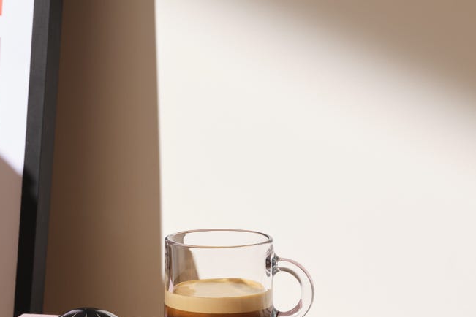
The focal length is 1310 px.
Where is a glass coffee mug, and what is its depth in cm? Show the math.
Pixel: (224, 293)
Edge pixels: (164, 298), (312, 286)
Span in the image = √((312 − 164)² + (298 − 286)²) = 148 px
Real span ≈ 7.9 cm
Distance = focal length × real span ÷ span in the image = 1310 × 7.9 ÷ 148 = 69.9 cm
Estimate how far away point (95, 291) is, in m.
0.965
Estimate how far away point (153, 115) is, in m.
0.920
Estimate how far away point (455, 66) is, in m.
0.823
